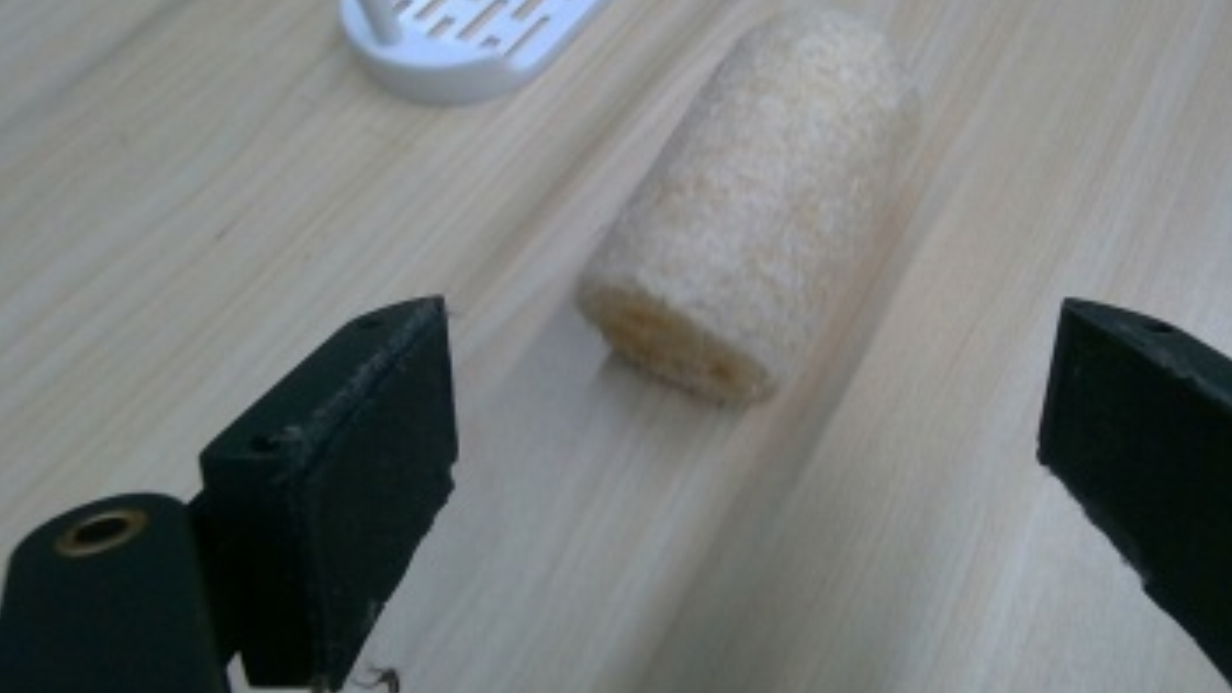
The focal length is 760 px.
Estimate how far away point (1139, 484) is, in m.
0.079
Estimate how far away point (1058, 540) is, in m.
0.156
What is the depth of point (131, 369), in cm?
18.3
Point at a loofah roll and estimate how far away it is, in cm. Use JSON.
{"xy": [715, 274], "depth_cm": 13.8}
